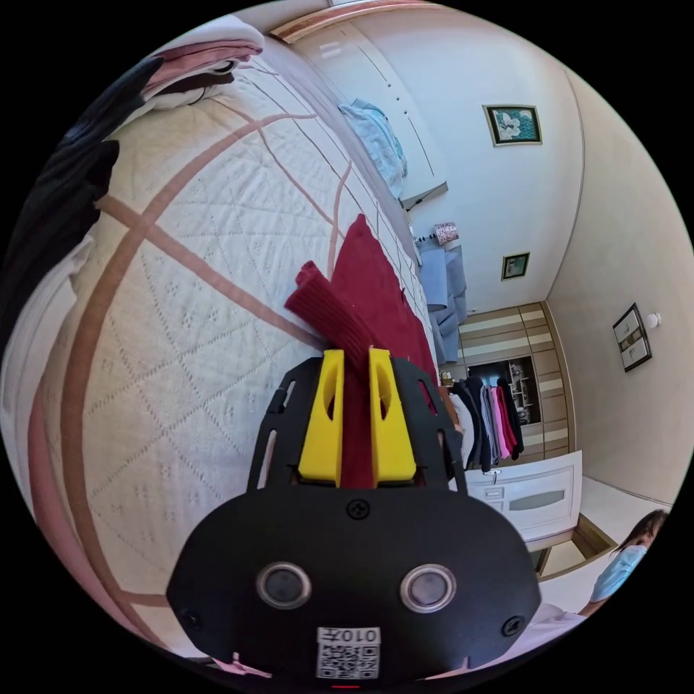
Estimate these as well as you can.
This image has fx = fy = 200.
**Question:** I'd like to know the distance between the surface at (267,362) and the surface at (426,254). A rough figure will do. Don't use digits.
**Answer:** Two hundred seventy-nine centimetres.

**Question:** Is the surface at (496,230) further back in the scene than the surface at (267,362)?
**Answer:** Yes.

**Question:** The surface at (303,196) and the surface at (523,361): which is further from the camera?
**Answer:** The surface at (523,361).

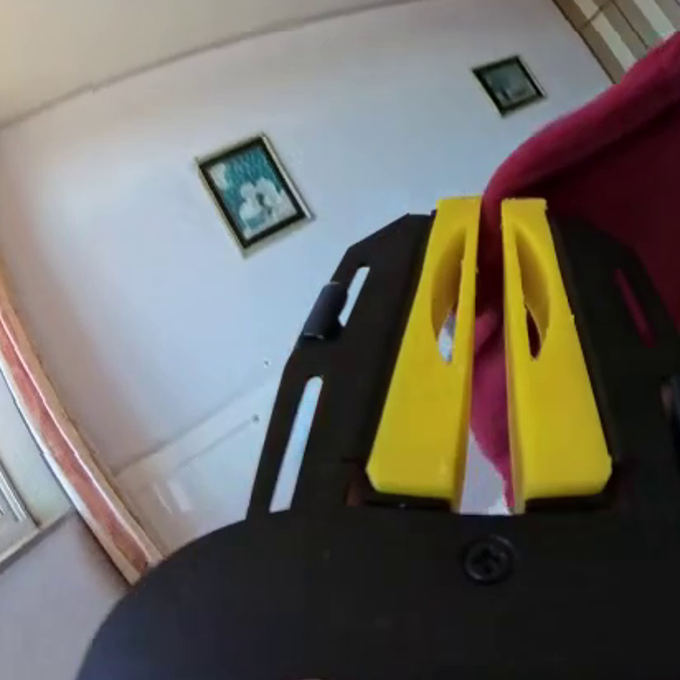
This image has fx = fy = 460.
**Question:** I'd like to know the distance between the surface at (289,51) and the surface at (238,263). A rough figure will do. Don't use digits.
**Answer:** One hundred sixty-six centimetres.

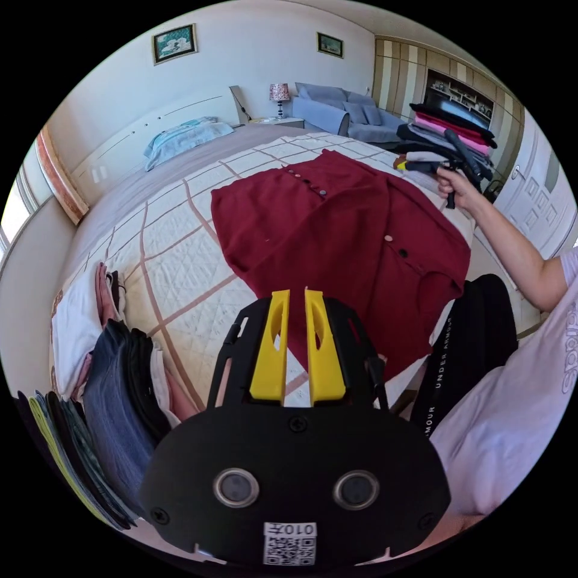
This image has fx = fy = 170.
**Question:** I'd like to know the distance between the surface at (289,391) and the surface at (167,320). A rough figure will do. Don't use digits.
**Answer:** Twenty-six centimetres.

